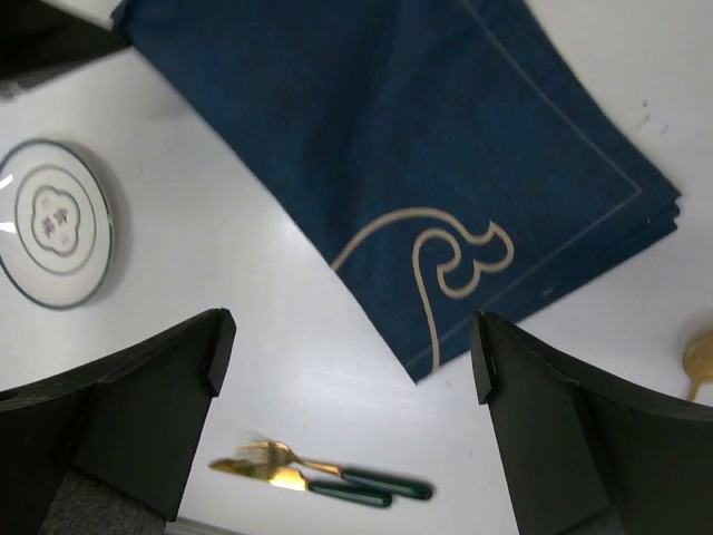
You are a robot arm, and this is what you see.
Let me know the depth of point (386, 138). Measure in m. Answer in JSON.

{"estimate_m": 0.346}

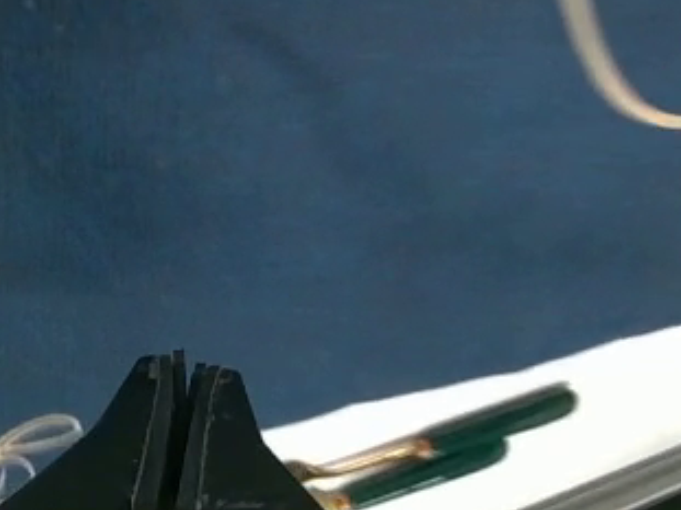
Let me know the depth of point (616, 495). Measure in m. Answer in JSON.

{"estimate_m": 0.518}

